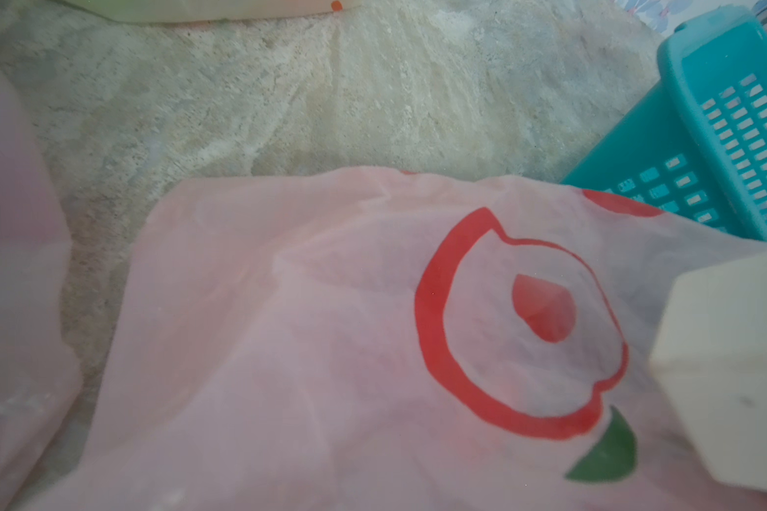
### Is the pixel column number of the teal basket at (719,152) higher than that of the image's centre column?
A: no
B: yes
B

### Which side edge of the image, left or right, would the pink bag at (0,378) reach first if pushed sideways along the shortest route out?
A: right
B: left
B

